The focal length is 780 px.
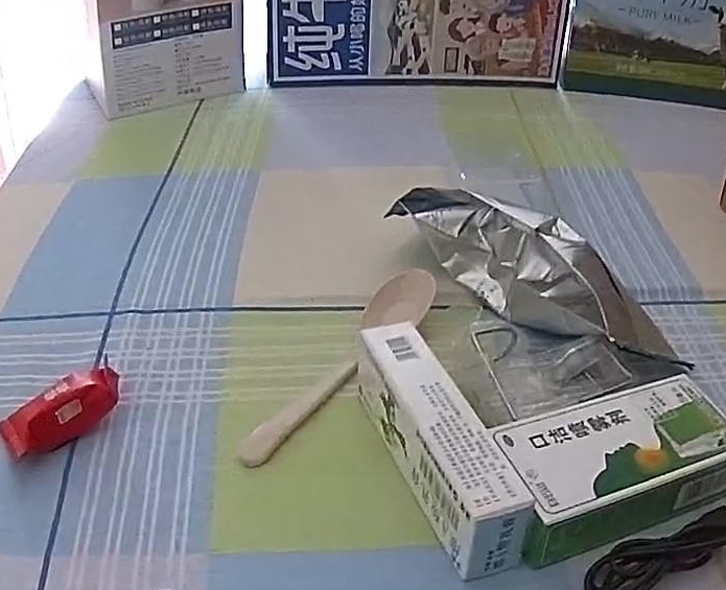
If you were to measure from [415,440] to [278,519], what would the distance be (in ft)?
0.220

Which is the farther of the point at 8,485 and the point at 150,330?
the point at 150,330

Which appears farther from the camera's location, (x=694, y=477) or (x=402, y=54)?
(x=402, y=54)

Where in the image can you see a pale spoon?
[298,414]

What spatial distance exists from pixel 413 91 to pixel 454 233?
303 mm

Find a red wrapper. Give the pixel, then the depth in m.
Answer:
(59, 409), 0.342 m

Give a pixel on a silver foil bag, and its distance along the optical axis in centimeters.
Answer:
(532,258), 40.6 centimeters

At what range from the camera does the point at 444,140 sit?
0.621m

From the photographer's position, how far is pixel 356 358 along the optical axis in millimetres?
403

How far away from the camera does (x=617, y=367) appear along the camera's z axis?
1.173ft

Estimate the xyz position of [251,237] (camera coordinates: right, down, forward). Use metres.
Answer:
(-0.072, -0.038, 0.501)

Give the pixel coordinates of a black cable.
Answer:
(668, 556)

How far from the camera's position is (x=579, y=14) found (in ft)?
2.236

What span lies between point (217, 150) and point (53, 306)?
0.211 meters

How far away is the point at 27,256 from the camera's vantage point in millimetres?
487

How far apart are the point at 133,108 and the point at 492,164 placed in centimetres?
31.7

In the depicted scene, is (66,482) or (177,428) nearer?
(66,482)

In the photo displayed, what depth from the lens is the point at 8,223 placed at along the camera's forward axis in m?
0.520

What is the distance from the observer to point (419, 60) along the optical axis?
0.704 m

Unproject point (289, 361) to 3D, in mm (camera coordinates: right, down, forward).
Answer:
(-38, 34, 403)

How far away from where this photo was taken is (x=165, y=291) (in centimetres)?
45.2
